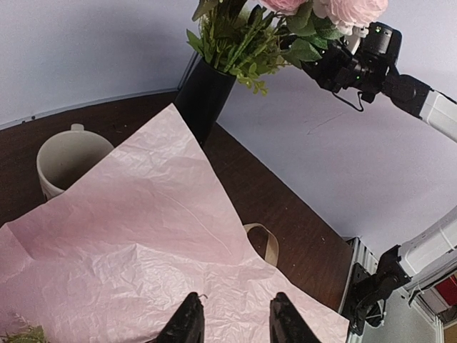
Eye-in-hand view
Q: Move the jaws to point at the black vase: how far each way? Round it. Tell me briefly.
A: Approximately 6 cm left and 5 cm up.
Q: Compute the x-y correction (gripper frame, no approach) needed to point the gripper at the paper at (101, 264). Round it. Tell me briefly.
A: Shift 18 cm left and 12 cm down.
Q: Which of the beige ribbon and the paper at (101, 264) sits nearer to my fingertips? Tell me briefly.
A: The paper is the closer one.
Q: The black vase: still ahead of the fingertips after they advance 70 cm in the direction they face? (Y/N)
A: N.
